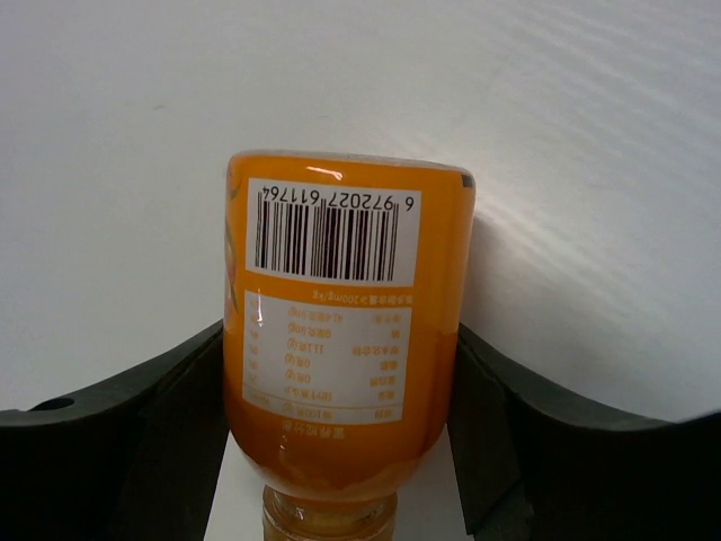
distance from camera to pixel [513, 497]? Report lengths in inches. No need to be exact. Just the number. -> 3
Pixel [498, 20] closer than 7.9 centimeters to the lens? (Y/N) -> N
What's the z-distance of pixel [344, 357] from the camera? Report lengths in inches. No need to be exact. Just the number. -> 4
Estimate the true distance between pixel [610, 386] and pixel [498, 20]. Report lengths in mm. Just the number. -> 134
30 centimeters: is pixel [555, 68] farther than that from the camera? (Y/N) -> N
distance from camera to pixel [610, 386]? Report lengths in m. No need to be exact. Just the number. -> 0.14
